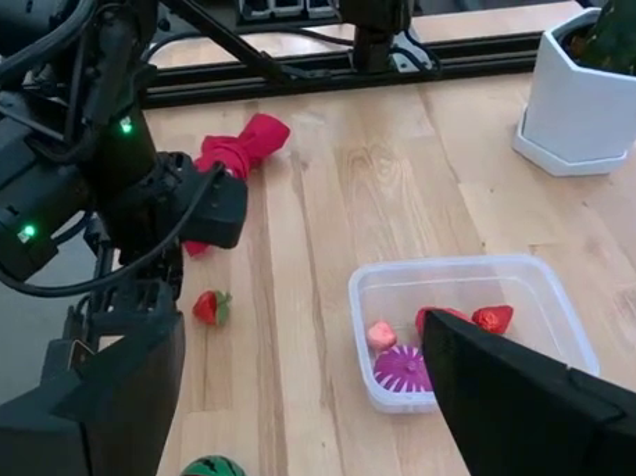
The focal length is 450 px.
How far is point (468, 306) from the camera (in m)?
0.429
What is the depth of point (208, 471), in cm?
33.4
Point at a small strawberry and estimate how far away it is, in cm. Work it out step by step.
Position in the image: (211, 304)
Edges: (208, 323), (214, 290)
Span in pixels = sqrt((214 - 208)^2 + (323 - 290)^2) = 34 px
Physical span ≈ 3.3 cm
Distance = focal length * physical span / span in pixels = 450 * 3.3 / 34 = 43.7 cm
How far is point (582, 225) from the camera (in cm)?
49.9
